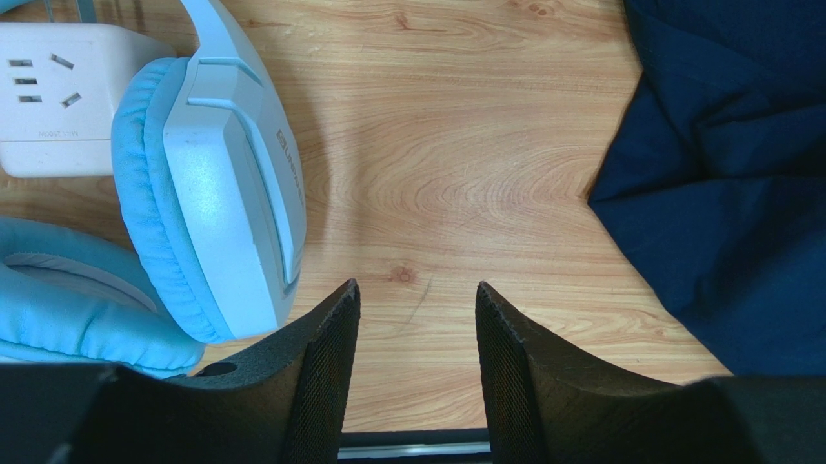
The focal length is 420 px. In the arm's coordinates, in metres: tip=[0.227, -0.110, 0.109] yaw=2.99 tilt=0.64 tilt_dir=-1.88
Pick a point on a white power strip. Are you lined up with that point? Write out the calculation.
White power strip: pixel (58, 106)
Spot straight below the gripper: (397, 225)
Gap right in the picture ≈ -0.135 m
Gap up in the picture ≈ 0.062 m
Picture right, in the arm's axes = (cos(yaw), sin(yaw)) = (cos(2.99), sin(2.99)) = (-0.989, 0.151)
Picture up, in the arm's axes = (-sin(yaw), cos(yaw)) = (-0.151, -0.989)
Move = gap right × picture right + gap up × picture up = -0.135 × (-0.989, 0.151) + 0.062 × (-0.151, -0.989) = (0.124, -0.082) m
Goal = tip + move = (0.227, -0.110) + (0.124, -0.082) = (0.351, -0.192) m
Length of the move = √(0.124² + (-0.082)²) = 0.149 m
Lined up (within 0.02 m)? 0.149 ≥ 0.02, so no
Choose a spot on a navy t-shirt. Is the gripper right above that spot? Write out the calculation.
Navy t-shirt: pixel (718, 194)
Spot straight below the gripper: (397, 225)
Gap right in the picture ≈ 0.198 m
Gap up in the picture ≈ 0.019 m
Picture right, in the arm's axes = (cos(yaw), sin(yaw)) = (cos(2.99), sin(2.99)) = (-0.989, 0.151)
Picture up, in the arm's axes = (-sin(yaw), cos(yaw)) = (-0.151, -0.989)
Move = gap right × picture right + gap up × picture up = 0.198 × (-0.989, 0.151) + 0.019 × (-0.151, -0.989) = (-0.199, 0.011) m
Goal = tip + move = (0.227, -0.110) + (-0.199, 0.011) = (0.028, -0.099) m
Length of the move = √((-0.199)² + 0.011²) = 0.199 m
Lined up (within 0.02 m)? 0.199 ≥ 0.02, so no
